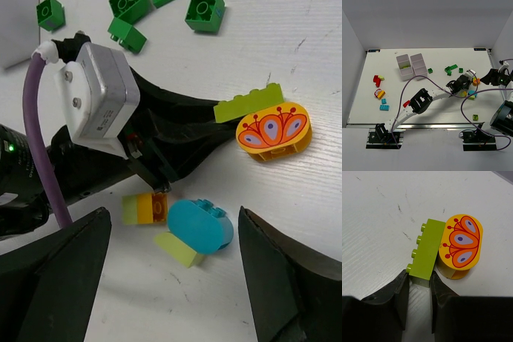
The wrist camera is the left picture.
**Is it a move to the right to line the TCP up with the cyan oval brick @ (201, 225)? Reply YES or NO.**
YES

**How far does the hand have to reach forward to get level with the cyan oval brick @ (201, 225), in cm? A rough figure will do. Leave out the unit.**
6

